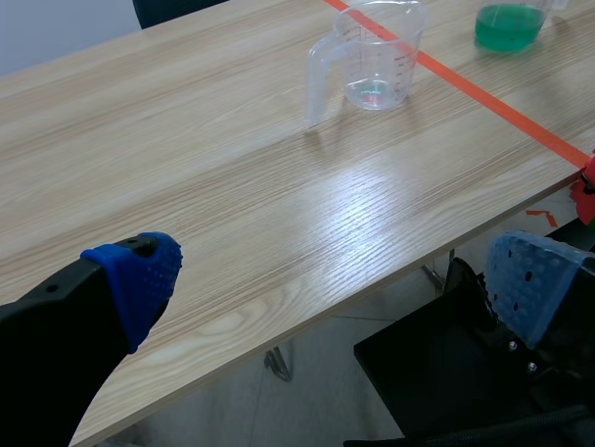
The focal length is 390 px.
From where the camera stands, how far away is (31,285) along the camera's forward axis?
0.34 metres

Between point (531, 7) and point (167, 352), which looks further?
point (531, 7)

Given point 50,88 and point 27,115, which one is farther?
point 50,88

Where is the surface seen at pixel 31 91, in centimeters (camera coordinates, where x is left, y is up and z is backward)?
(38.1, 18.9, -55.5)

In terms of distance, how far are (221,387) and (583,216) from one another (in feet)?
2.94

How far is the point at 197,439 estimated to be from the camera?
914mm

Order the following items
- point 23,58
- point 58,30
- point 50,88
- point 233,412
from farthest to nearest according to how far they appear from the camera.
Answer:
point 233,412 > point 58,30 > point 23,58 > point 50,88

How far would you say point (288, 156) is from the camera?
406mm

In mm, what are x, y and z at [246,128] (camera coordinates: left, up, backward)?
(59, 108, -443)

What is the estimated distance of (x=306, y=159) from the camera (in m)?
0.40

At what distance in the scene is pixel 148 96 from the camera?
20.12 inches

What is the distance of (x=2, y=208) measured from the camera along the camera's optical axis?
1.339 ft

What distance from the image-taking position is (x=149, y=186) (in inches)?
15.80

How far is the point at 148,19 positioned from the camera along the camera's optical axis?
2.142 feet

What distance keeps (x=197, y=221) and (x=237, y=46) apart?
0.33 metres

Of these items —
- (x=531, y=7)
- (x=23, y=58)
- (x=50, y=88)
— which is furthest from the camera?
(x=23, y=58)

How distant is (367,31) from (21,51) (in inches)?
26.60

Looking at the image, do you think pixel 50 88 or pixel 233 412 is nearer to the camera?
pixel 50 88

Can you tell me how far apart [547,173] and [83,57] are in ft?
2.14

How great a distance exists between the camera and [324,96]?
463 millimetres

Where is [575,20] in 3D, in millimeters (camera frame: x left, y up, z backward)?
(-366, 268, -504)

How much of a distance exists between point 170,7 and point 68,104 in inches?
10.54

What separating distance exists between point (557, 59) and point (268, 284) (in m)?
0.44
